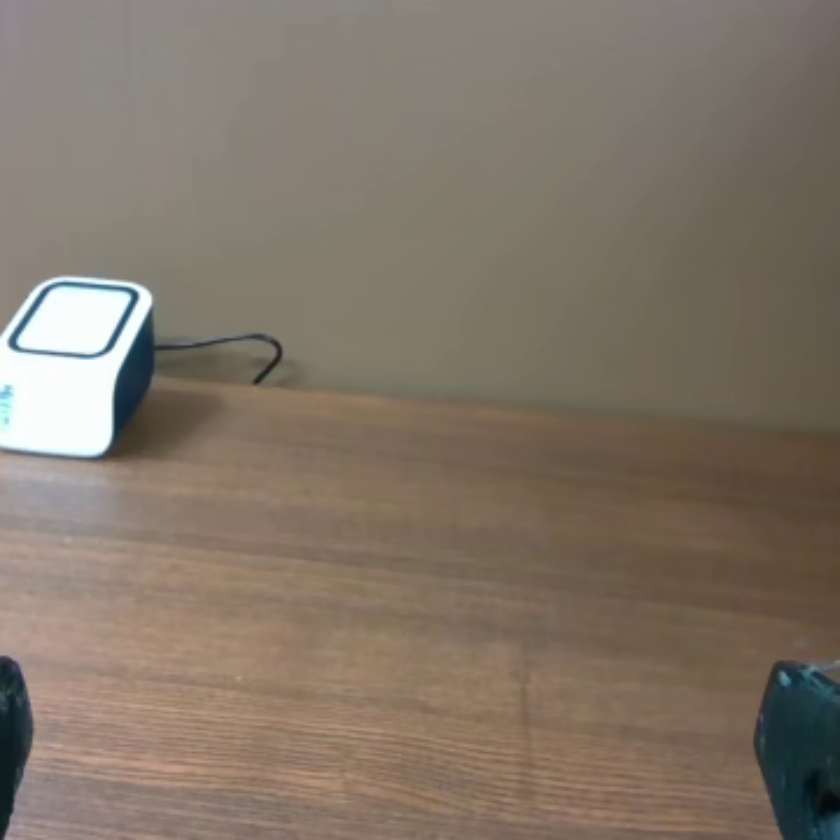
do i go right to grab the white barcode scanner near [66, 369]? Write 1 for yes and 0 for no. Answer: 0
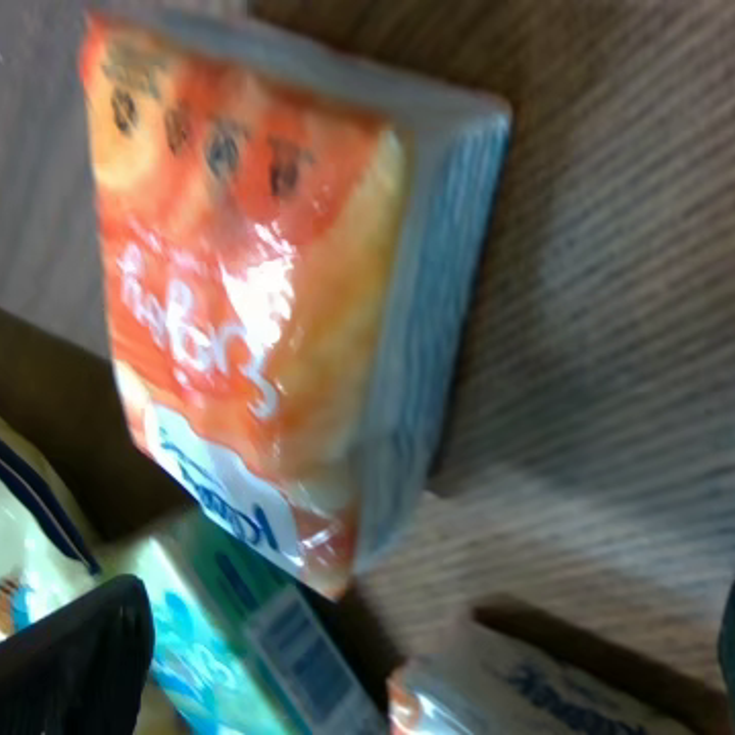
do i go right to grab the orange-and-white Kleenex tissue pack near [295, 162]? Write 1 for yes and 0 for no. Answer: 0
